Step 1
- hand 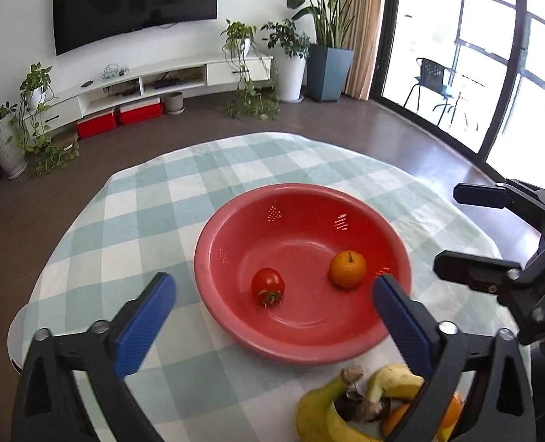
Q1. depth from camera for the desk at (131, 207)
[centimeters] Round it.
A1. It's about 31 centimeters away.

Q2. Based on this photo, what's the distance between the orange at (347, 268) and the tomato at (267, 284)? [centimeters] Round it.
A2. My estimate is 8 centimeters.

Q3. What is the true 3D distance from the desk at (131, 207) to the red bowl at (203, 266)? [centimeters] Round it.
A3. Roughly 20 centimeters in a straight line.

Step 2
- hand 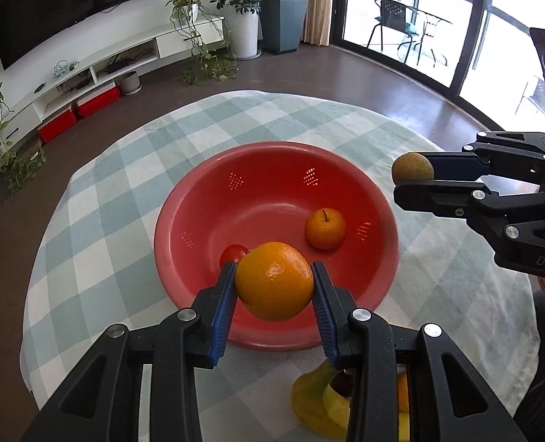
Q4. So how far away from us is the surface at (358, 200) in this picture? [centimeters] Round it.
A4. Roughly 22 centimeters.

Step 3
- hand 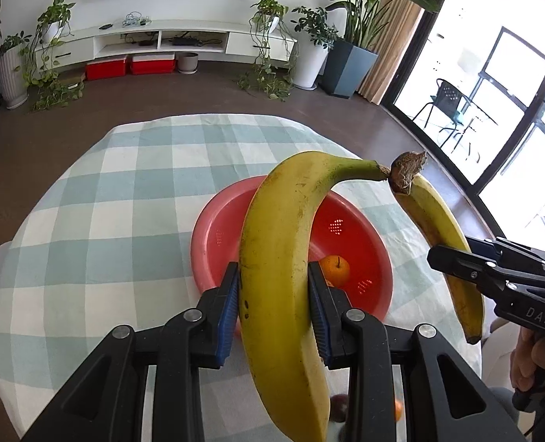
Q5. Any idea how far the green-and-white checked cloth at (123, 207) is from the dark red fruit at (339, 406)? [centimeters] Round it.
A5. The distance is about 32 centimeters.

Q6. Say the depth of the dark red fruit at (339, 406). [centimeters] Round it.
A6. Estimated at 17 centimeters.

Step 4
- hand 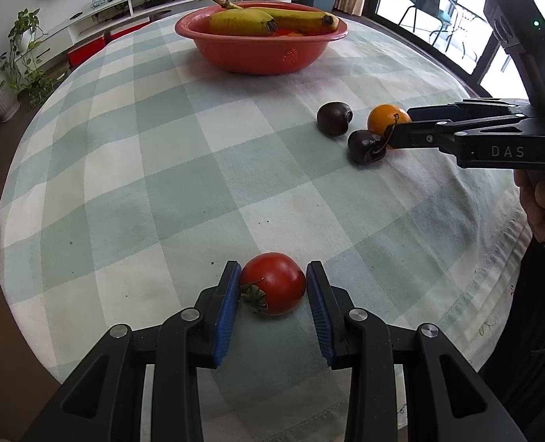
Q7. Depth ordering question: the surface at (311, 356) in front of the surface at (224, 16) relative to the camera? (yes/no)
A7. yes

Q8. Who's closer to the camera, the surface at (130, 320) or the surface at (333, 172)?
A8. The surface at (130, 320) is closest.

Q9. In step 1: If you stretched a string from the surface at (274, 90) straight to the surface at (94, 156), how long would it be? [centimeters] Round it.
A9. Approximately 155 centimeters.

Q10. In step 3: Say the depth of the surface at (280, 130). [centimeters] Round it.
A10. Its depth is about 45 centimeters.

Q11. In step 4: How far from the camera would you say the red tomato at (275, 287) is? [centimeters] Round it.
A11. Maybe 10 centimeters.

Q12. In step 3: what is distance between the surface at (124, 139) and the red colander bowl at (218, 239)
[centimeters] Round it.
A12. Straight line: 25 centimeters.

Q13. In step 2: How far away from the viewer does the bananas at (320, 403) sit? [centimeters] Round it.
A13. Its depth is about 12 centimeters.

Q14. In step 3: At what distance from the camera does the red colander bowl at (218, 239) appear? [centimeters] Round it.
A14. Around 23 centimeters.

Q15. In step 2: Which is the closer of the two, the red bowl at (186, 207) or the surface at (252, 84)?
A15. Looks like the red bowl at (186, 207).

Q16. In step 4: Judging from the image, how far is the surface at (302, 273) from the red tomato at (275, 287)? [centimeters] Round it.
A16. Roughly 2 centimeters.

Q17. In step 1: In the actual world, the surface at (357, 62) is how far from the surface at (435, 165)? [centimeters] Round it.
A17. Roughly 137 centimeters in a straight line.

